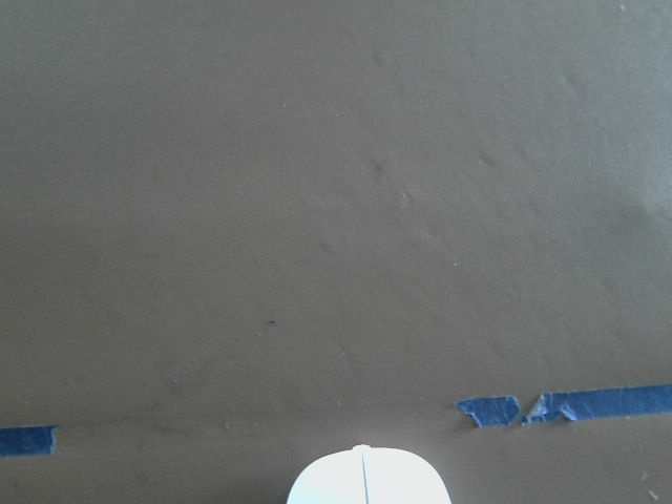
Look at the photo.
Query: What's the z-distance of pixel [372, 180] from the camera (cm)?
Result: roughly 17.8 cm
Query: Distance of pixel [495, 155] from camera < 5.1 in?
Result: no
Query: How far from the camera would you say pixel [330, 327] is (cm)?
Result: roughly 17.4 cm
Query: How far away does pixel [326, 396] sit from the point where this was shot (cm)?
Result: roughly 17.3 cm
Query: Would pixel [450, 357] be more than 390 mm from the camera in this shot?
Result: no
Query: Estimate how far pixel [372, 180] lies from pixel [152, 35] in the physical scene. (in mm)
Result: roughly 97 mm
